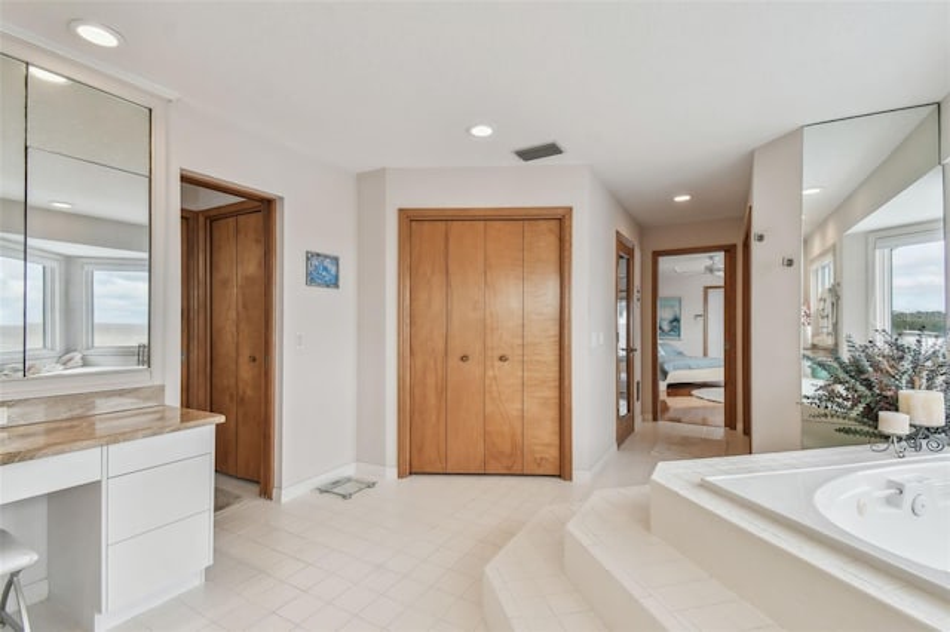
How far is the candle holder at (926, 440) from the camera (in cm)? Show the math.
Edges: (905, 440), (947, 443)
True size ≈ 20.7 cm
Size in the image = sqrt((947 - 905)^2 + (443 - 440)^2) = 42 px
Focal length ≈ 470 px
Depth = focal length * true size / size in the image = 470 * 20.7 / 42 = 231.6 cm
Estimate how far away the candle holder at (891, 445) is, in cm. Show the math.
Edges: (869, 445), (906, 453)
True size ≈ 18.4 cm
Size in the image = sqrt((906 - 869)^2 + (453 - 445)^2) = 38 px
Depth = focal length * true size / size in the image = 470 * 18.4 / 38 = 227.6 cm
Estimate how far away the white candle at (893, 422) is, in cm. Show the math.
Edges: (877, 423), (910, 423)
True size ≈ 15.3 cm
Size in the image = 910 - 877 = 33 px
Depth = focal length * true size / size in the image = 470 * 15.3 / 33 = 217.9 cm
